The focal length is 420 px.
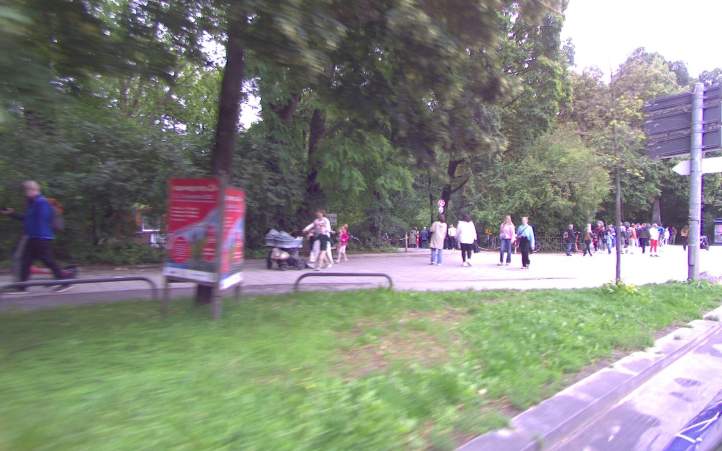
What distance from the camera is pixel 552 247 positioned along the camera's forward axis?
85.1ft

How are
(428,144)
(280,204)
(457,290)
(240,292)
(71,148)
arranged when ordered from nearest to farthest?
1. (428,144)
2. (240,292)
3. (457,290)
4. (71,148)
5. (280,204)

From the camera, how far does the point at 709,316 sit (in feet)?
22.4

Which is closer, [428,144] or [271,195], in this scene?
[428,144]

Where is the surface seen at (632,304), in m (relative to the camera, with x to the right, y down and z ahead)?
(4.59, 1.29, 7.21)

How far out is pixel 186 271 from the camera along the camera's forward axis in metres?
5.16

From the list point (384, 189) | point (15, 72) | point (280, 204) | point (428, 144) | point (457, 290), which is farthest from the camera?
point (384, 189)

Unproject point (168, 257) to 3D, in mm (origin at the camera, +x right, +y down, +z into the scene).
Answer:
(-2453, 395, 5289)

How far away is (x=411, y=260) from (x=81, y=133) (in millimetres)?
10604

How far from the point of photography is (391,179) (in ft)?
42.5

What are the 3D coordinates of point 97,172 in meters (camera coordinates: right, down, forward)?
(-6.48, -1.26, 10.19)

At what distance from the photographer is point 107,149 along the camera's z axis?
1046cm

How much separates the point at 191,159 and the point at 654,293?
38.5ft

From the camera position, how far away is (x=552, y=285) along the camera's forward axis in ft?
30.5

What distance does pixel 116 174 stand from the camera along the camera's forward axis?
396 inches

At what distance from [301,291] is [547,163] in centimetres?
2210

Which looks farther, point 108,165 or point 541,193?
point 541,193

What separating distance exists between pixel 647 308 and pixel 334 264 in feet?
25.6

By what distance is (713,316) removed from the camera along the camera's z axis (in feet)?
22.3

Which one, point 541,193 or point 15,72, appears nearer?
point 15,72

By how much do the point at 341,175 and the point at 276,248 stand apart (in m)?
3.39

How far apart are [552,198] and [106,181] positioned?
23474 mm

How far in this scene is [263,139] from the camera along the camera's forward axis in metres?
12.0
